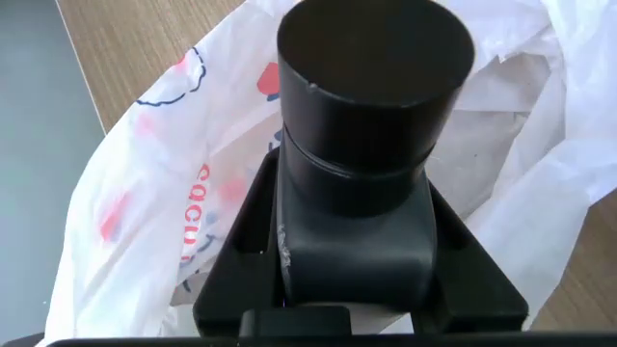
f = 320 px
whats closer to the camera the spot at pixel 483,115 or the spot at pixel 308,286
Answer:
spot at pixel 308,286
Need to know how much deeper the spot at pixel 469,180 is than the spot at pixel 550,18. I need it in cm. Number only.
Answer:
5.2
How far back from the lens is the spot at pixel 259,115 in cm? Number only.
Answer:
21.0
